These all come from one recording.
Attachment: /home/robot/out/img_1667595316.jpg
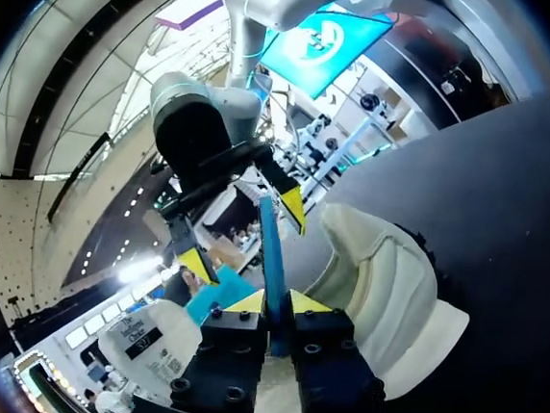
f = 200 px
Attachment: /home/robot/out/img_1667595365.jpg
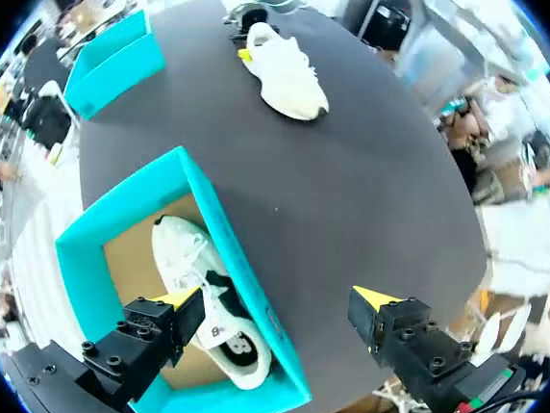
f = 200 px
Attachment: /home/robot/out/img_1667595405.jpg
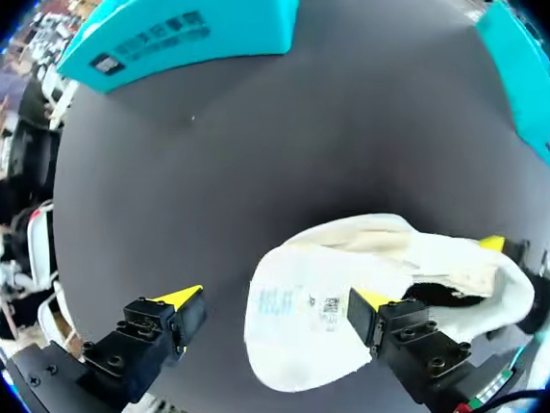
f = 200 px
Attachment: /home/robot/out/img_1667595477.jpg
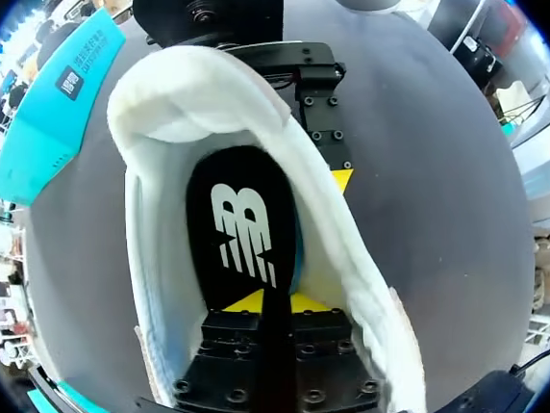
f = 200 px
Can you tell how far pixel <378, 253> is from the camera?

I'd estimate 13.3 centimetres.

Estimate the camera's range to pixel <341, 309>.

Around 7.8 centimetres.

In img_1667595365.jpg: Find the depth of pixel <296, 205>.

Somewhere near 36.6 centimetres.

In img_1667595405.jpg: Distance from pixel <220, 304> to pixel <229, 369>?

Roughly 11.6 centimetres.

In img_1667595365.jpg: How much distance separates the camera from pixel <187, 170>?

22.0 centimetres.

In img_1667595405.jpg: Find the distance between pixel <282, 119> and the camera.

Pixel <282, 119> sits about 19.7 centimetres away.

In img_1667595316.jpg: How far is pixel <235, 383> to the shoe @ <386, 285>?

Somewhere around 7.8 centimetres.

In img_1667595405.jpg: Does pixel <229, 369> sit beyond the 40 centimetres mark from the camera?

No

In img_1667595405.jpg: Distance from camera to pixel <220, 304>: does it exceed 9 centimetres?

Yes

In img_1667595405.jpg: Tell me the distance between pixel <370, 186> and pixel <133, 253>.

Looks like 31.3 centimetres.

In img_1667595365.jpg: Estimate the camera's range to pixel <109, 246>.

Maybe 31.7 centimetres.

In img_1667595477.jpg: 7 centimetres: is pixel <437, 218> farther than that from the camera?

Yes

